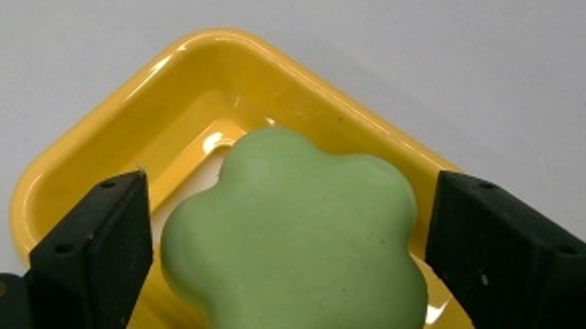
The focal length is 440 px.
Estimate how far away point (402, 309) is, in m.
0.094
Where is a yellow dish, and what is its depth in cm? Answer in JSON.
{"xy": [221, 87], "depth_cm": 14.8}
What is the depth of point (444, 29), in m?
0.185
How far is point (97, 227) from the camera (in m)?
0.072
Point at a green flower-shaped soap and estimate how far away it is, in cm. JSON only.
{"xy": [285, 259], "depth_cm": 9.6}
